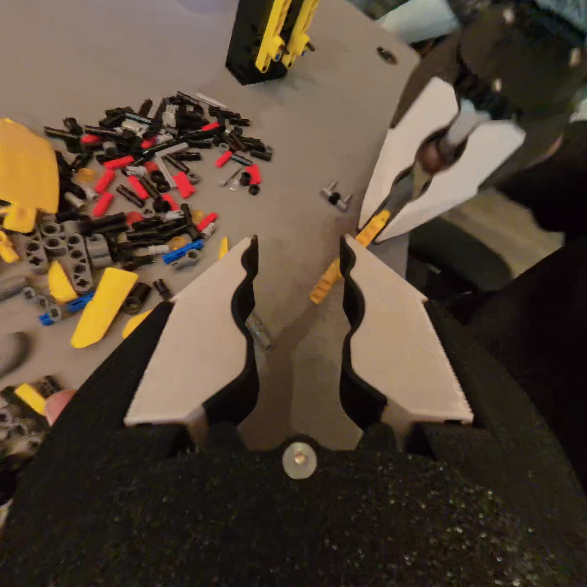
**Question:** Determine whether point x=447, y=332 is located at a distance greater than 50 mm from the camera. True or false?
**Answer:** true

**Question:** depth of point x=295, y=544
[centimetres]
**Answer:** 4.6 cm

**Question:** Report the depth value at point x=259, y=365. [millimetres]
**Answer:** 171 mm

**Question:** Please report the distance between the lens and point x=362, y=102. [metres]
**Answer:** 0.315 m

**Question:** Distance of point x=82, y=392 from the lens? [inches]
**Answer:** 2.8 in

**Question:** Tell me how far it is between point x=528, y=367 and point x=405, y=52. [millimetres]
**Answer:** 463 mm

